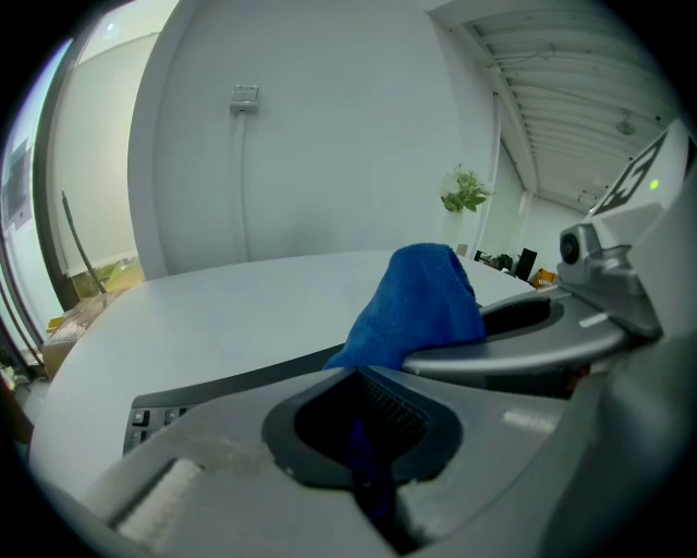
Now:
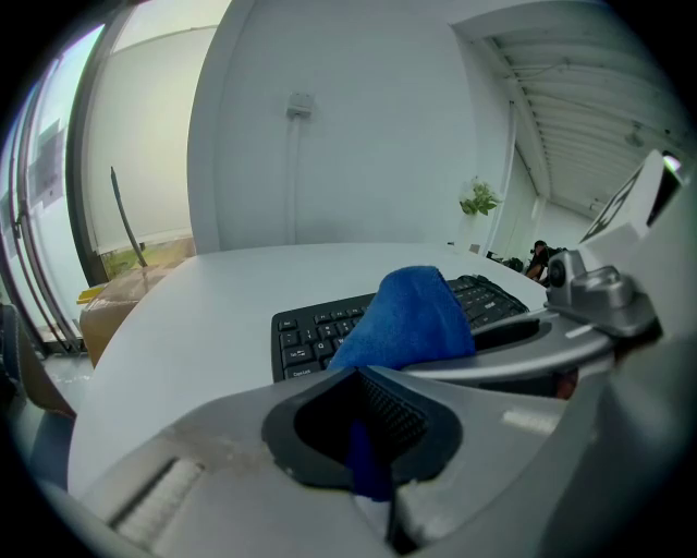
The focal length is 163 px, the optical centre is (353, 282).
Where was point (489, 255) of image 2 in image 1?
[478, 255]
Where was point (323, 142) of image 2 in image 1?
[274, 138]
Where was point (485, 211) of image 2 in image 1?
[472, 207]
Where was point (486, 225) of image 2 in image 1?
[474, 222]
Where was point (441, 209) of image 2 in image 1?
[423, 208]
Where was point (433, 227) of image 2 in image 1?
[415, 228]
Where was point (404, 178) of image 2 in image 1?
[376, 174]
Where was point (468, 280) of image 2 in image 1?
hidden
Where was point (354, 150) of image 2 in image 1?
[312, 145]
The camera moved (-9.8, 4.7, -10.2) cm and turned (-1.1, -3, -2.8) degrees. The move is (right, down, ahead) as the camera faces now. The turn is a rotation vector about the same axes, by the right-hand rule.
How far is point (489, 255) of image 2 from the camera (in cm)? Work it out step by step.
In image 1: (478, 255)
Lens distortion: too large to triangulate
Depth ≈ 139.2 cm
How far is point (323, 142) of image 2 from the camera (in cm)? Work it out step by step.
In image 1: (274, 138)
Lens distortion: too large to triangulate
Depth ≈ 49.7 cm
